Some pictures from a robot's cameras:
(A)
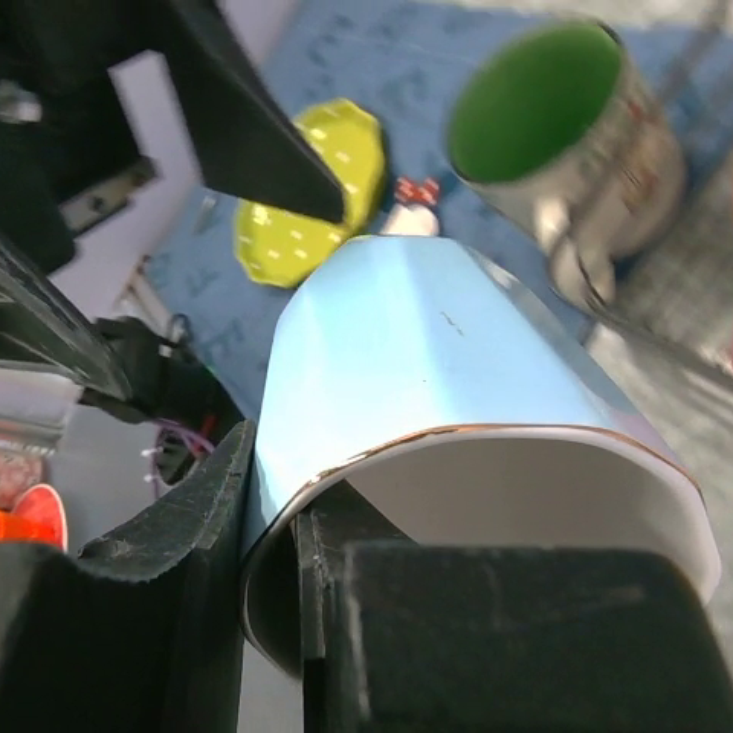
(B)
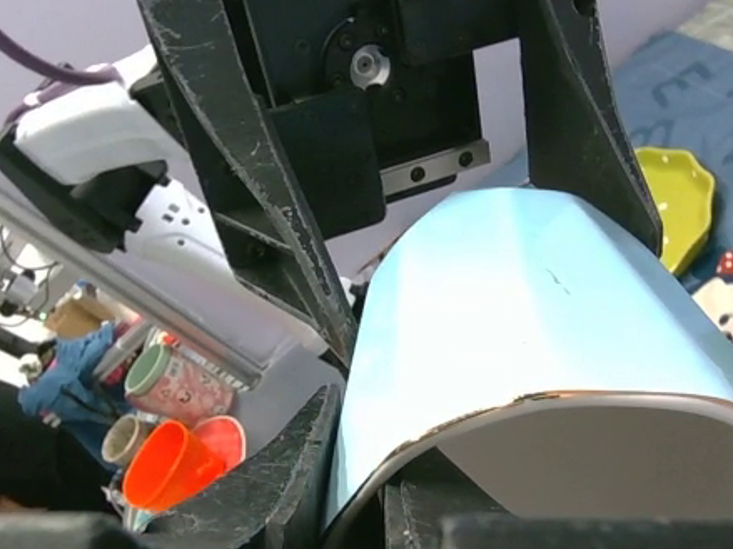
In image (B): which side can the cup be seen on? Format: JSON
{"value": "left"}

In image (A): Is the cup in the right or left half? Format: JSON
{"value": "right"}

